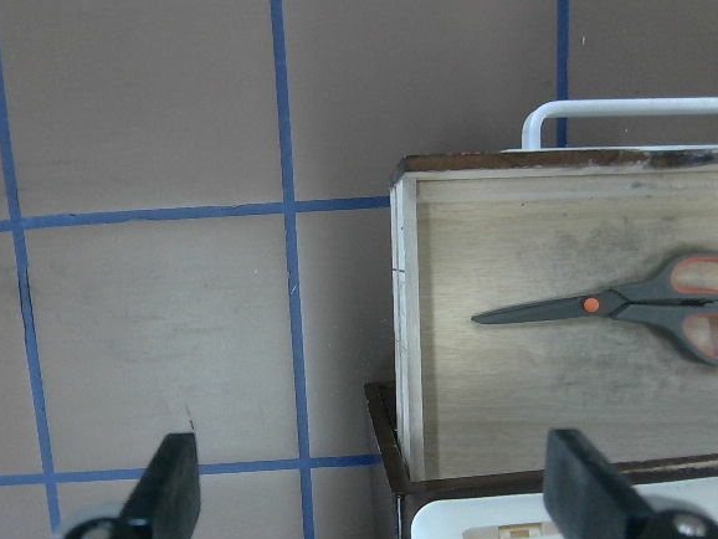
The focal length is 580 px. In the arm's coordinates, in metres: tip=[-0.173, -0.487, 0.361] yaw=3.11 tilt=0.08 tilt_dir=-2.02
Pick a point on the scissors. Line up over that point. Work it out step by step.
Scissors: pixel (677, 301)
Going straight down, the gripper lands at: (340, 285)
Gap right in the picture ≈ 0.230 m
Gap up in the picture ≈ -0.001 m
Picture right, in the arm's axes = (cos(yaw), sin(yaw)) = (cos(3.11), sin(3.11)) = (-1.000, 0.032)
Picture up, in the arm's axes = (-sin(yaw), cos(yaw)) = (-0.032, -1.000)
Move = gap right × picture right + gap up × picture up = 0.230 × (-1.000, 0.032) + (-0.001) × (-0.032, -1.000) = (-0.230, 0.008) m
Target = tip + move = (-0.173, -0.487) + (-0.230, 0.008) = (-0.403, -0.479) m
Distance to move = √((-0.230)² + 0.008²) = 0.230 m
Lined up before moving (within 0.02 m)? 0.230 ≥ 0.02, so no
